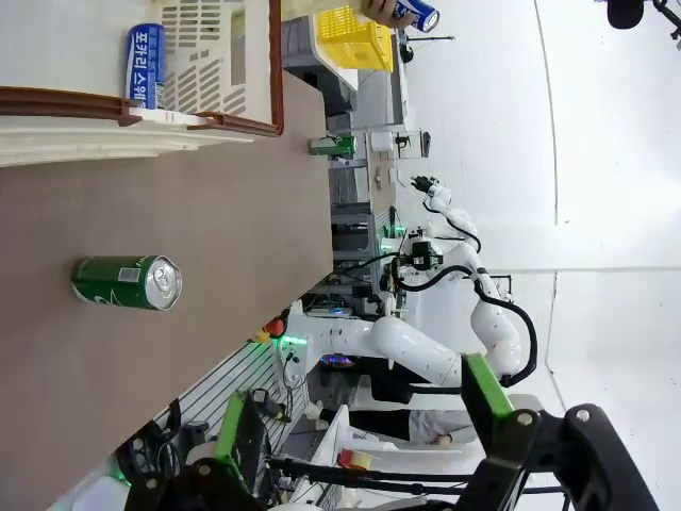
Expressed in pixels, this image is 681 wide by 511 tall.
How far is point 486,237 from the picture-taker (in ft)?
14.818

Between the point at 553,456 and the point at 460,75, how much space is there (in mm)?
4815

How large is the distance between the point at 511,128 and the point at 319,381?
3586 millimetres

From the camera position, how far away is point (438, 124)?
14.257ft

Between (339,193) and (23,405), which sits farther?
(339,193)

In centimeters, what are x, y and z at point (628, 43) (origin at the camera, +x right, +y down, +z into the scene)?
(347.2, -264.4, 316.5)

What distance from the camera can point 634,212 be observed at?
148.17 inches

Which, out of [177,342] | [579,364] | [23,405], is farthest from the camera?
[579,364]

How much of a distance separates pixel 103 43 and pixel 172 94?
0.123 meters

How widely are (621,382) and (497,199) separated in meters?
2.842

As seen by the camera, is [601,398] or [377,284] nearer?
[377,284]

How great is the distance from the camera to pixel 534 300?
4506 millimetres

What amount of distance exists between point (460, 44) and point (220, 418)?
4.656 meters

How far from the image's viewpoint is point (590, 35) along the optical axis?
10.961 ft

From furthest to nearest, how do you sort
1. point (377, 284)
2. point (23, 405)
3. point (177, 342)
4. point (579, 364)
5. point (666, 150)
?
point (579, 364)
point (666, 150)
point (377, 284)
point (177, 342)
point (23, 405)

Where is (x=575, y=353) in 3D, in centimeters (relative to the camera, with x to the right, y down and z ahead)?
(316.4, 124.8, 446.5)

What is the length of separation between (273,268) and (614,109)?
4.687 metres

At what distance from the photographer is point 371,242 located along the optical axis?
8.943ft

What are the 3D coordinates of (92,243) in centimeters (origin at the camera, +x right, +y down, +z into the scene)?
(-29.6, -2.2, 39.2)

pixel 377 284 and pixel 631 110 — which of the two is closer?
pixel 377 284

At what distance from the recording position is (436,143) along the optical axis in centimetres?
440.9

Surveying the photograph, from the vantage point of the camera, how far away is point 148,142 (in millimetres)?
343

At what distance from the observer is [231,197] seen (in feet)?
2.277
